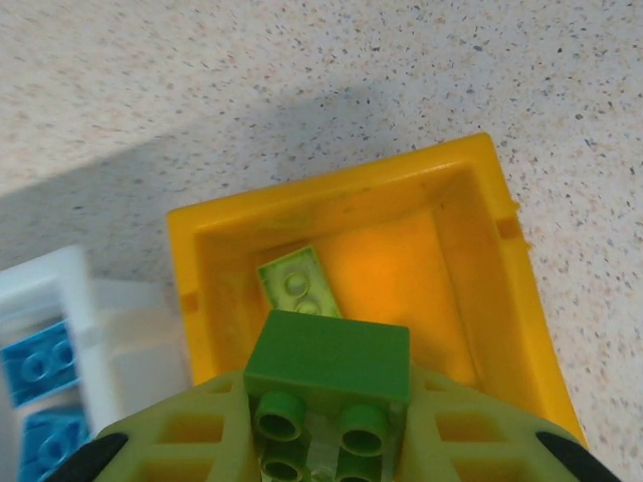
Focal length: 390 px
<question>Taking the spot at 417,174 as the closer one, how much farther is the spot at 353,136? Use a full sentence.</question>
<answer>Seen from the camera, the spot at 353,136 lies further off than the spot at 417,174 by about 8.5cm.</answer>
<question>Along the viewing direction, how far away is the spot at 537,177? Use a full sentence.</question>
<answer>From the viewpoint of this photo, the spot at 537,177 is 20.8cm away.</answer>
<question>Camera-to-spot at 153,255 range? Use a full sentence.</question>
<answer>The spot at 153,255 has a depth from the camera of 22.2cm.</answer>
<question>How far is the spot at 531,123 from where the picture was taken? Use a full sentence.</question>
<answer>From where the picture was taken, the spot at 531,123 is about 21.3cm away.</answer>
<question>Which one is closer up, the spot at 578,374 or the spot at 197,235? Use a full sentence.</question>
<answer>Of the spot at 578,374 and the spot at 197,235, the shallower in depth is the spot at 197,235.</answer>
